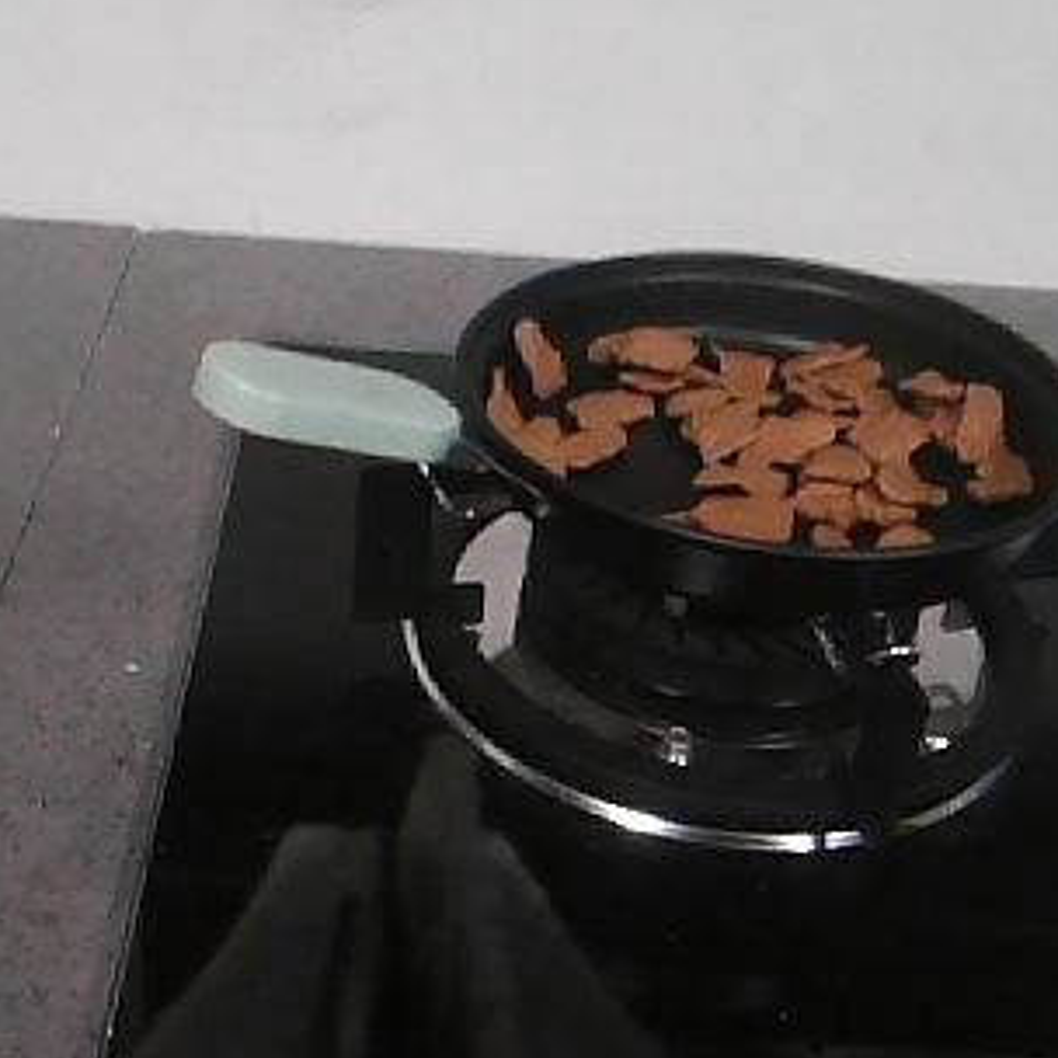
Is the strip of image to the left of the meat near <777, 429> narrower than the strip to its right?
No.
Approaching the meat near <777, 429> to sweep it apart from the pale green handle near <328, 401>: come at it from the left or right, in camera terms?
Left.
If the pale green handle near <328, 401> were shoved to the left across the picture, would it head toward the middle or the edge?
The edge.
